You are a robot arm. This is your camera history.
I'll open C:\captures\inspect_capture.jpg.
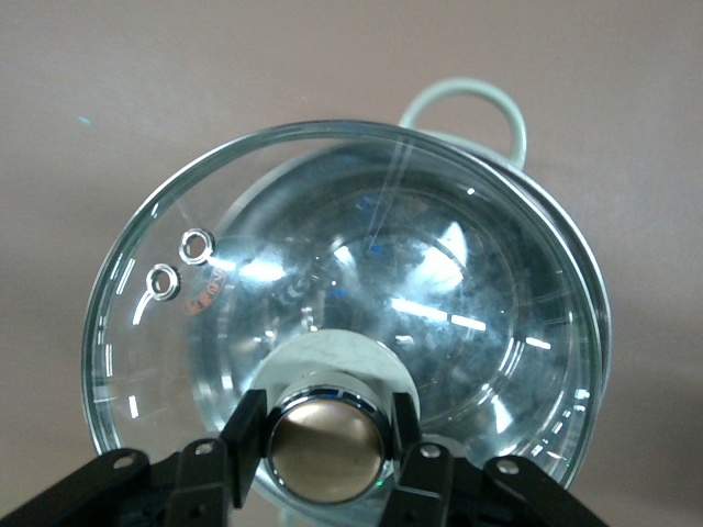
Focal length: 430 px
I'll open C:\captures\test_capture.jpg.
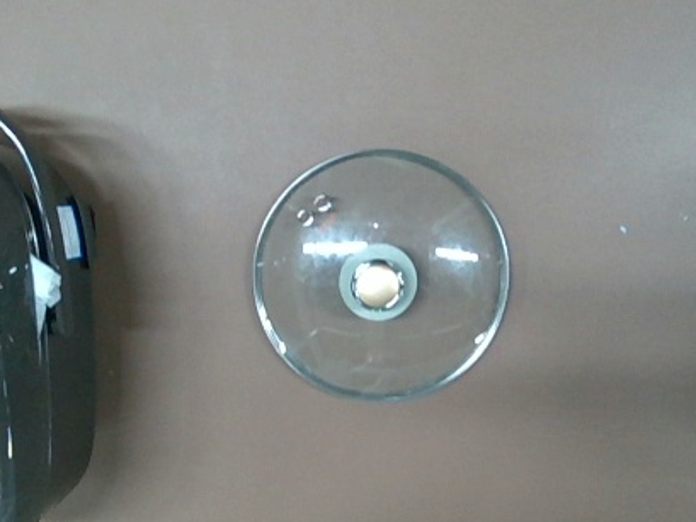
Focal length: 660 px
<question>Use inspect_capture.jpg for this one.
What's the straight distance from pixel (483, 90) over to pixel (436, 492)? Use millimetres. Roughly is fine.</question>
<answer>326mm</answer>
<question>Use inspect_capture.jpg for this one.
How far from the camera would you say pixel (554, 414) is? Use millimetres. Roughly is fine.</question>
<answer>182mm</answer>
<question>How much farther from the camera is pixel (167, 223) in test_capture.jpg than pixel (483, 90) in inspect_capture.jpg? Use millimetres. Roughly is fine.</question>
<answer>296mm</answer>
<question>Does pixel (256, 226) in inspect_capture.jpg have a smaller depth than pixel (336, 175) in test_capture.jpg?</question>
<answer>Yep</answer>
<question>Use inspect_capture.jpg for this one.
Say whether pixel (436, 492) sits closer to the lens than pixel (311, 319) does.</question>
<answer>Yep</answer>
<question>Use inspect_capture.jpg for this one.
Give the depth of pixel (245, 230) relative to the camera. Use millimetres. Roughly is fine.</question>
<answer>187mm</answer>
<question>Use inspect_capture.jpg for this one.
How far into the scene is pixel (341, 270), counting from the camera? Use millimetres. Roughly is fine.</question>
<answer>192mm</answer>
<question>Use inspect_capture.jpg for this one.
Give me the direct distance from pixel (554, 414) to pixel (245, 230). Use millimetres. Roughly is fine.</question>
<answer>156mm</answer>
